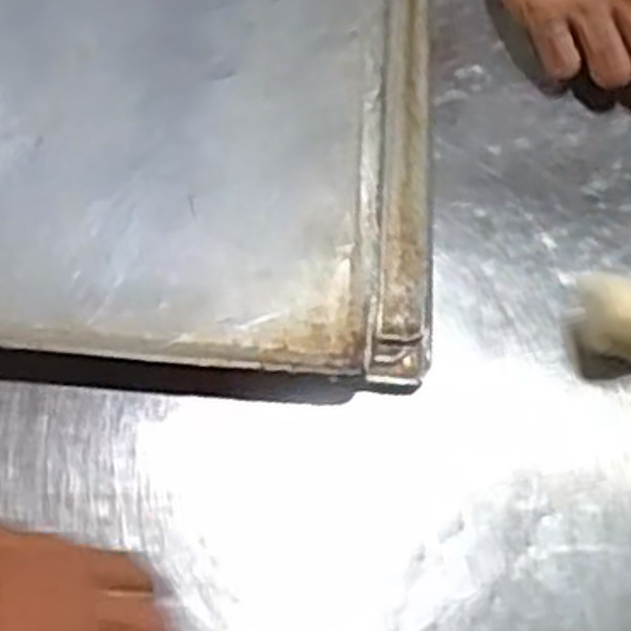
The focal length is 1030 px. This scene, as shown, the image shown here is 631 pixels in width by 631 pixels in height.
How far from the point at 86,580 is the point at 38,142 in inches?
9.75

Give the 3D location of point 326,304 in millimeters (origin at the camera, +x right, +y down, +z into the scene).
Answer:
(5, -7, 541)

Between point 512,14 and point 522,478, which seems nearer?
point 522,478

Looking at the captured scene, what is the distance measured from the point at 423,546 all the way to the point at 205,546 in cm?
10.7

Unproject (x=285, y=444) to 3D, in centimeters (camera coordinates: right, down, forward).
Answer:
(-1.7, 6.5, 55.0)

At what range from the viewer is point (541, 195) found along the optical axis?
60.9 cm

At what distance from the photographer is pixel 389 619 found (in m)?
0.53

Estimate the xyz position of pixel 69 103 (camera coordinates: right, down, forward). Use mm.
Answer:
(-143, -123, 580)

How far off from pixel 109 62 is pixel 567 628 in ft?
1.24

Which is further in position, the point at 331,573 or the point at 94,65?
the point at 94,65

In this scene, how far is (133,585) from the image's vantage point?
0.47m

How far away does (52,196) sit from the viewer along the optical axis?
1.833 feet

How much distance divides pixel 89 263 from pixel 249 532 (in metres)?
0.16

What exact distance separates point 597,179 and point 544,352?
11.0 centimetres

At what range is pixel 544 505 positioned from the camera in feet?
1.80

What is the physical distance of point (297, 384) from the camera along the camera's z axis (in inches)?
21.88

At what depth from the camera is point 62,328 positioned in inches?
20.41

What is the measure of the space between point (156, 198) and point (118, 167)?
33 millimetres

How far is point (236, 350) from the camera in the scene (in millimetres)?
529

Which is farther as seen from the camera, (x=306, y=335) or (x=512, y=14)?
(x=512, y=14)

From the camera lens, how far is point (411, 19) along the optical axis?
0.61 metres
